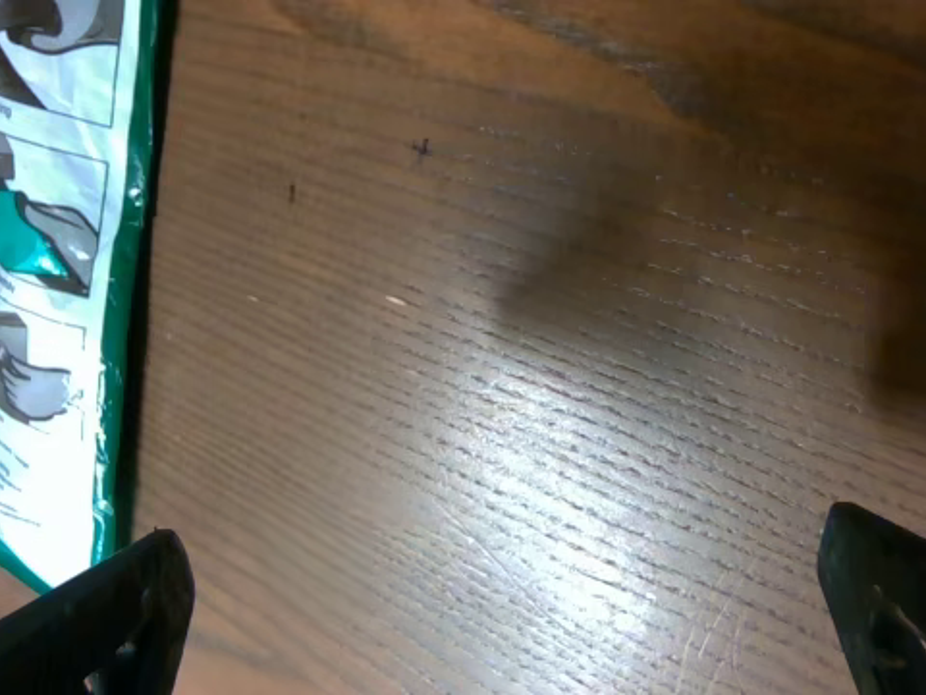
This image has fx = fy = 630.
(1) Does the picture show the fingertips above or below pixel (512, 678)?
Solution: above
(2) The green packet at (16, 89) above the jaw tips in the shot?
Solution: yes
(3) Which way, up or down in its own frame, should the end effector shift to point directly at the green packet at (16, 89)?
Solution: up
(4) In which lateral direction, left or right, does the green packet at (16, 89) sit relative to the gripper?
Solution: left
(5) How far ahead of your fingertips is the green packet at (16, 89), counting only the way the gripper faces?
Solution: 9.9 centimetres
